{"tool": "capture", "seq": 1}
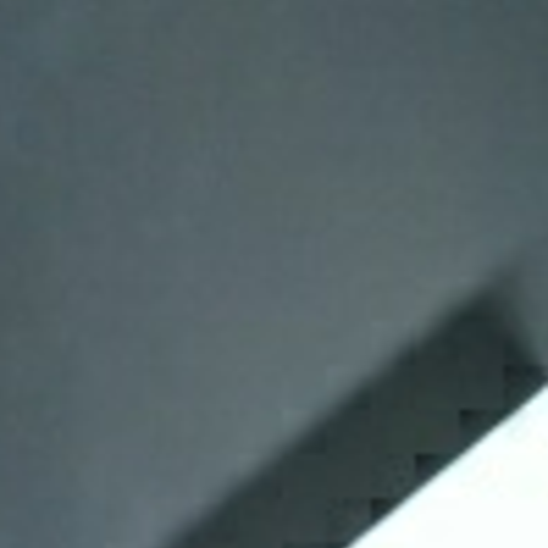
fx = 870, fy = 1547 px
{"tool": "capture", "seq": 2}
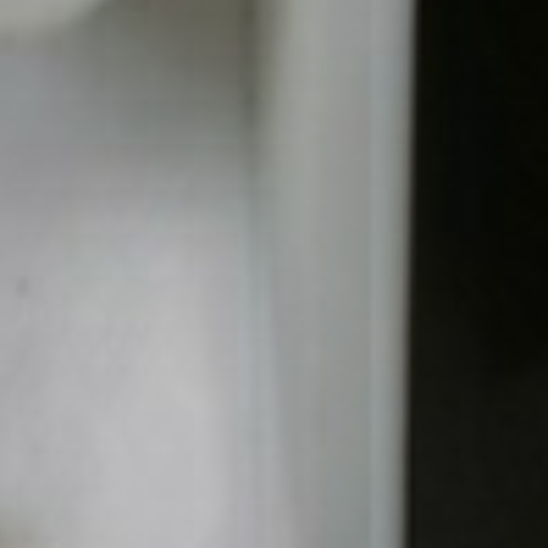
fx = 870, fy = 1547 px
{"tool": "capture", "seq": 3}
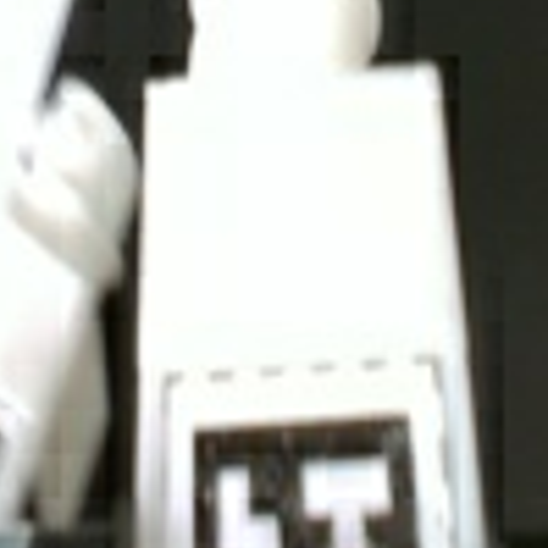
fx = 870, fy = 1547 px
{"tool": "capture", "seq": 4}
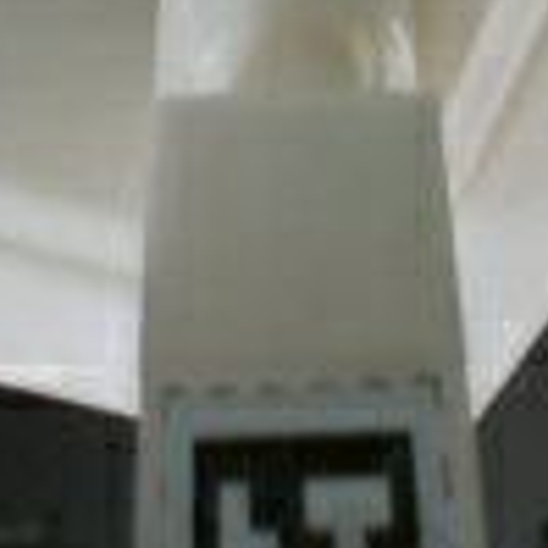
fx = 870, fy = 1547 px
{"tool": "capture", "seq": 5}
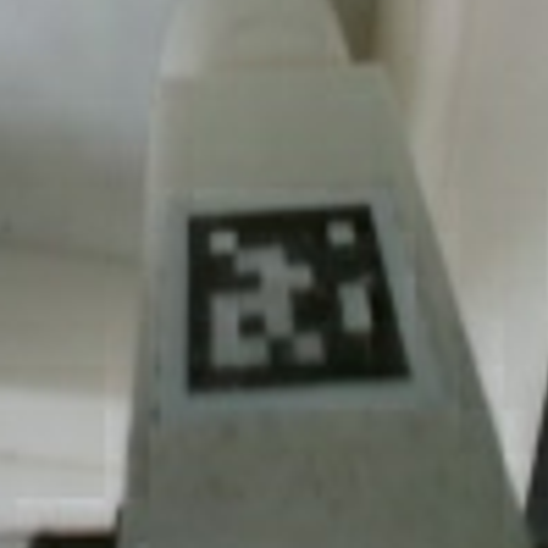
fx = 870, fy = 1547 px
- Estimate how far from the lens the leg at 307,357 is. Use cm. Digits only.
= 7.7
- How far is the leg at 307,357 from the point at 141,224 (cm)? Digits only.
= 8.0
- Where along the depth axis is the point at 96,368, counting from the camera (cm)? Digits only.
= 13.3
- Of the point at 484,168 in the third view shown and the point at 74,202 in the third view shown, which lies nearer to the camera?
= point at 74,202 in the third view shown
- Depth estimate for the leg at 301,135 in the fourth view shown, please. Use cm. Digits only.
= 8.0
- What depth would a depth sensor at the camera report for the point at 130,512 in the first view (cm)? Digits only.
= 19.6
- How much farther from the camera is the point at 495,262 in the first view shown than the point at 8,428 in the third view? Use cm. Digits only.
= 3.7
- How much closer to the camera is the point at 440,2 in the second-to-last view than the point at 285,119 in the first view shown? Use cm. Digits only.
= 6.6
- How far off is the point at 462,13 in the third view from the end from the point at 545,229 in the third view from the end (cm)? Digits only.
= 4.0
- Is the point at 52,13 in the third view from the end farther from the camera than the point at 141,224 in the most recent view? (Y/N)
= Y.
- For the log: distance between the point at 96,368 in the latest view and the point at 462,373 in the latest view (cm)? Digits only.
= 7.3
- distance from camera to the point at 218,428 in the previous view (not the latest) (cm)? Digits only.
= 7.1
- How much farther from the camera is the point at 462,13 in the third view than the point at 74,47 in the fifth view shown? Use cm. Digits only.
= 8.5
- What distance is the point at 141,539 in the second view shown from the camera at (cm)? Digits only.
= 9.3
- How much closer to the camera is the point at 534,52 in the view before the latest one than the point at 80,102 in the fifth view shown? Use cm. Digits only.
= 3.8
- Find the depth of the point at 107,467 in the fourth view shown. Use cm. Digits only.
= 21.8
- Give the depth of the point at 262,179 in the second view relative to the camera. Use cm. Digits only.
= 8.4
